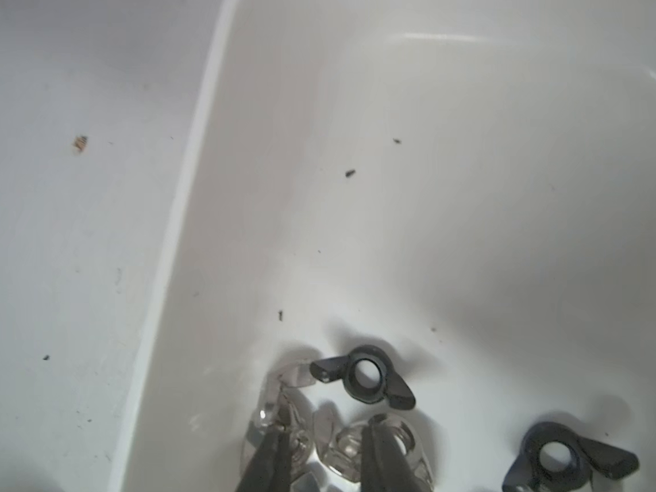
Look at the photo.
does the storage box at [497, 161] fall within 5 cm of gripper tips
Answer yes or no.
Answer:
no
how should the end effector move to reach the silver wing nuts at [342, 450], relative to itself
Answer:
right 1.8 cm, down 5.6 cm and forward 3.5 cm
